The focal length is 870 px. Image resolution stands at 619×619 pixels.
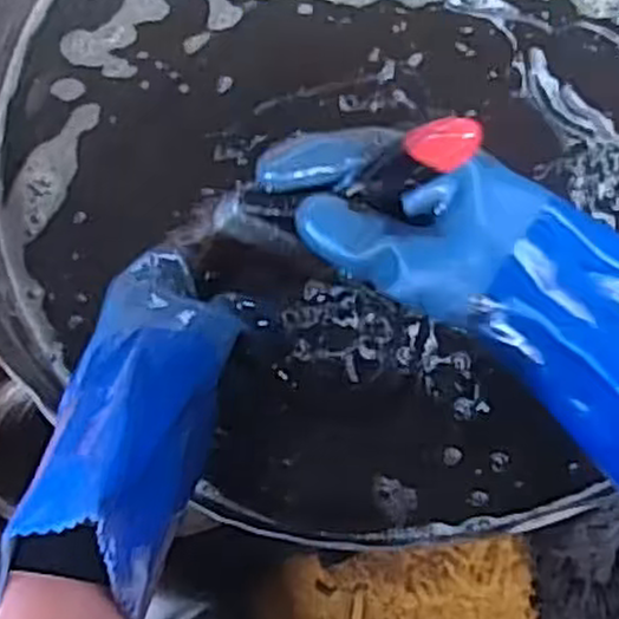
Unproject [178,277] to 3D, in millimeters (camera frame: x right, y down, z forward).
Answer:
(-65, -17, 443)

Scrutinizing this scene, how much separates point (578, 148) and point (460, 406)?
0.194m

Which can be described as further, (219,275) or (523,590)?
(523,590)

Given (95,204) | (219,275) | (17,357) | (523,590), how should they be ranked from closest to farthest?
(219,275) < (17,357) < (95,204) < (523,590)

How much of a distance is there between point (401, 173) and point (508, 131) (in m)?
0.227

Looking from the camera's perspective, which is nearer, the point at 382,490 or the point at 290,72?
the point at 382,490

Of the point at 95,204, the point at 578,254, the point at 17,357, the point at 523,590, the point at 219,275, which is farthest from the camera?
the point at 523,590

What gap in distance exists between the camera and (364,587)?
2.632 feet

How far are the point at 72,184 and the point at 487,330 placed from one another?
0.330m

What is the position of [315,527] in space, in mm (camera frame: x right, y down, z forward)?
(5, 128, 536)

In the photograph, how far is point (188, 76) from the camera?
59.6 centimetres

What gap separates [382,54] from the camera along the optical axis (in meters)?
0.599

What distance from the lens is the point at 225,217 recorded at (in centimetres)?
43.6

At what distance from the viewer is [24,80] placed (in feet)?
1.973

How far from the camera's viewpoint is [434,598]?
799 mm

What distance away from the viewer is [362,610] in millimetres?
800

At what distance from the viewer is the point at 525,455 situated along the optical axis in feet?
1.747

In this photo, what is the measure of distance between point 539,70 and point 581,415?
0.312m

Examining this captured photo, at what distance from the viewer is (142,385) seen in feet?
1.255

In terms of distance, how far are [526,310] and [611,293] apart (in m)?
0.037

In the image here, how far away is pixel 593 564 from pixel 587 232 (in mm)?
477

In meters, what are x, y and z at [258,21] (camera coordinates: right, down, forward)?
(-0.036, -0.203, 0.600)

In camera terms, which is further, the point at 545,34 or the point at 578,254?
the point at 545,34
